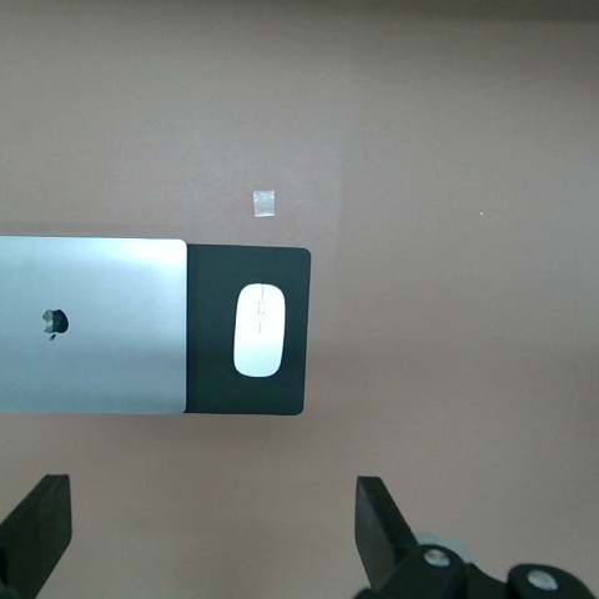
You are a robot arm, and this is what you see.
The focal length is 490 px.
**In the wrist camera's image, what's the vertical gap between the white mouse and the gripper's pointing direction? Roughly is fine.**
Target offset 3 centimeters up.

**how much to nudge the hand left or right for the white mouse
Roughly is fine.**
3 centimeters to the right or so.

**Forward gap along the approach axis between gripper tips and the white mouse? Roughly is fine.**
I'd say 42 centimeters.

